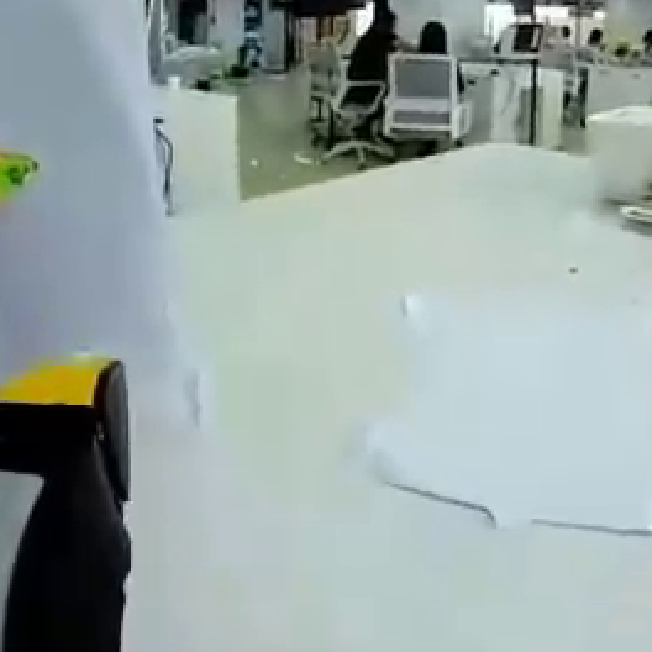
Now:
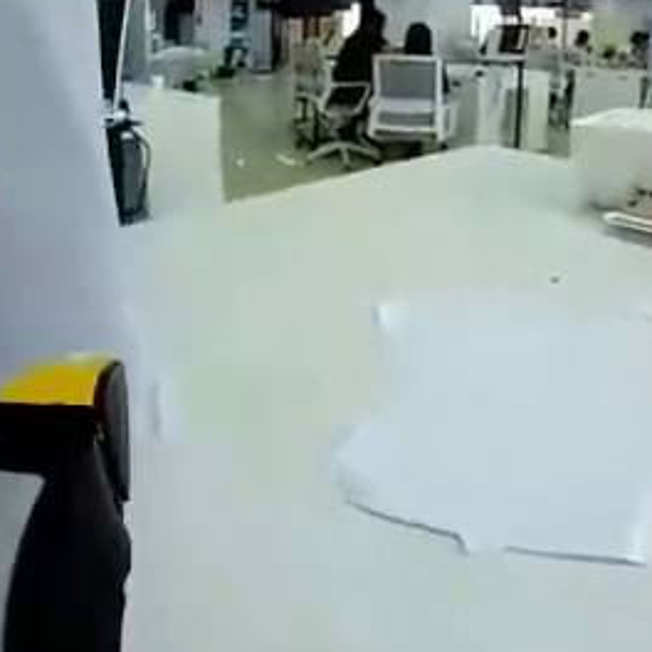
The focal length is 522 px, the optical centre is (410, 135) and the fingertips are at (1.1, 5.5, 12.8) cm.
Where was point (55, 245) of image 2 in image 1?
[98, 239]
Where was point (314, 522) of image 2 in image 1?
[348, 501]
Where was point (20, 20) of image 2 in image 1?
[67, 22]
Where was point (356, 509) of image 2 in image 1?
[390, 487]
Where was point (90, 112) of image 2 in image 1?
[137, 110]
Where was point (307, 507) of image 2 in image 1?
[341, 487]
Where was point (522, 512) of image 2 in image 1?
[547, 489]
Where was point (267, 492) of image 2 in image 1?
[302, 474]
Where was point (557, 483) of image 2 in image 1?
[579, 461]
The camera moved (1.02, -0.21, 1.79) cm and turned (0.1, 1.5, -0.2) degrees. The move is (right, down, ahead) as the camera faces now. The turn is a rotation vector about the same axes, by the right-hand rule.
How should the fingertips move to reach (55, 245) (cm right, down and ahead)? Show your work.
Match in image 1: (98, 239)
Lens distortion: too large to triangulate
Depth by eye ≈ 23.4 cm
Right of the camera ≈ -19.6 cm
Down from the camera ≈ 6.1 cm
From the fingertips = (right, down, depth) - fingertips = (-19.6, 6.1, 23.4) - (1.1, 5.5, 12.8) = (-20.7, 0.6, 10.6) cm
Between the fingers? no
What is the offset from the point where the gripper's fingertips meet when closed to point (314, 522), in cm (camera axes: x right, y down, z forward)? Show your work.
Match in image 1: (348, 501)
Lens distortion: too large to triangulate
Depth by eye ≈ 23.3 cm
Right of the camera ≈ -5.5 cm
Down from the camera ≈ 22.1 cm
From the fingertips = (right, down, depth) - fingertips = (-5.5, 22.1, 23.3) - (1.1, 5.5, 12.8) = (-6.6, 16.6, 10.5) cm
Between the fingers? no
